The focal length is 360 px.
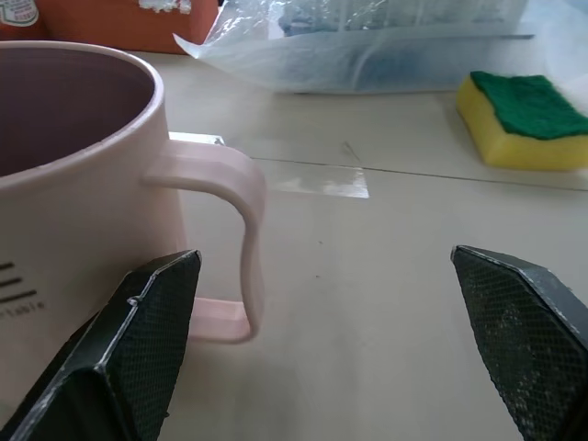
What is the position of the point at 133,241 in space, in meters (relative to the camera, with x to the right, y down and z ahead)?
(-0.037, 0.005, 0.086)

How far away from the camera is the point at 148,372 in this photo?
0.07m

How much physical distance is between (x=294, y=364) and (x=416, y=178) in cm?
14.2

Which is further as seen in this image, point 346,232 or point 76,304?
point 346,232

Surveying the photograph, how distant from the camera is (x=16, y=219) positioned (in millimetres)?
65

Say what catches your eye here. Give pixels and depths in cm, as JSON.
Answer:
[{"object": "handle", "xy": [253, 220], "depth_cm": 10.1}]

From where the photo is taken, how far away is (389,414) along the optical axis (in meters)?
0.12

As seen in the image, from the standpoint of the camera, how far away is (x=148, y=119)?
0.08 meters

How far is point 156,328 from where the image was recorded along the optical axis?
0.234ft

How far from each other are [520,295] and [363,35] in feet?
0.90

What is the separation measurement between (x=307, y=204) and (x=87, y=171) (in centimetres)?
14.2

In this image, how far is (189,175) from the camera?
0.09 metres

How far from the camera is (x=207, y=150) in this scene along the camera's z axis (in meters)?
0.10

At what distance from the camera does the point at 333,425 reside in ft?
0.39

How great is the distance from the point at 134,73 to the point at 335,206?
12.7cm

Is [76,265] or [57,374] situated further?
[76,265]

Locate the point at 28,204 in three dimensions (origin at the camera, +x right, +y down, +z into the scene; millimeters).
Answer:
(-47, -3, 65)

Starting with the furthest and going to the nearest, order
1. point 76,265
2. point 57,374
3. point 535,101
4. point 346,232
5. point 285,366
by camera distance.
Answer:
point 535,101 > point 346,232 > point 285,366 > point 76,265 > point 57,374
